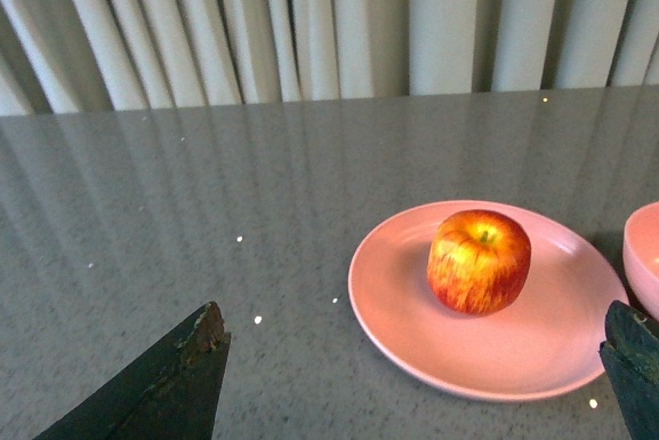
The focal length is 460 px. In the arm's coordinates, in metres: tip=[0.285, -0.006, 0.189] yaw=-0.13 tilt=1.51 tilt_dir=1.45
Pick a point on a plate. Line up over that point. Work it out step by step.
Plate: at (514, 356)
Going straight down, the gripper lands: below the image
Gap right in the image ~ 0.088 m
Gap up in the image ~ 0.126 m
Image right, in the arm's axes = (cos(yaw), sin(yaw)) = (cos(-0.13), sin(-0.13)) = (0.992, -0.130)
Image up, in the arm's axes = (-sin(yaw), cos(yaw)) = (0.130, 0.992)
Move = gap right * image right + gap up * image up = 0.088 * (0.992, -0.130) + 0.126 * (0.130, 0.992) = (0.104, 0.114) m
New position = tip + move = (0.285, -0.006) + (0.104, 0.114) = (0.389, 0.108) m
Distance to move = sqrt(0.104**2 + 0.114**2) = 0.154 m
Lined up before moving (within 0.02 m)? 0.154 >= 0.02, so no
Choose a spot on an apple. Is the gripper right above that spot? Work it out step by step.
Apple: at (479, 260)
Going straight down, the gripper lands: below the image
Gap right in the image ~ 0.062 m
Gap up in the image ~ 0.152 m
Image right, in the arm's axes = (cos(yaw), sin(yaw)) = (cos(-0.13), sin(-0.13)) = (0.992, -0.130)
Image up, in the arm's axes = (-sin(yaw), cos(yaw)) = (0.130, 0.992)
Move = gap right * image right + gap up * image up = 0.062 * (0.992, -0.130) + 0.152 * (0.130, 0.992) = (0.081, 0.143) m
New position = tip + move = (0.285, -0.006) + (0.081, 0.143) = (0.366, 0.137) m
Distance to move = sqrt(0.081**2 + 0.143**2) = 0.164 m
Lined up (within 0.02 m)? 0.164 >= 0.02, so no
